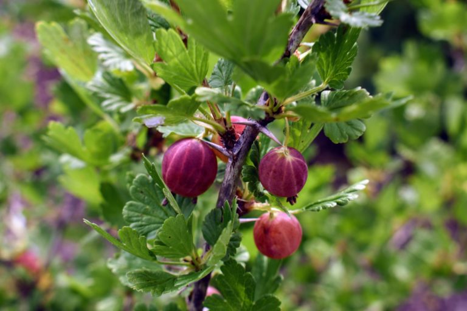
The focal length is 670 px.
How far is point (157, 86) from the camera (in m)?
0.25
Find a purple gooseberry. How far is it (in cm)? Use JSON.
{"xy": [189, 167], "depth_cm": 19.2}
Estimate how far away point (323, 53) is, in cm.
19.0
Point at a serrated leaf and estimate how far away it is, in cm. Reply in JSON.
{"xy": [163, 280], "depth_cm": 19.6}
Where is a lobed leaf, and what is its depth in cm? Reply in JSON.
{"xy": [337, 198], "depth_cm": 19.5}
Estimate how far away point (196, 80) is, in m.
0.19
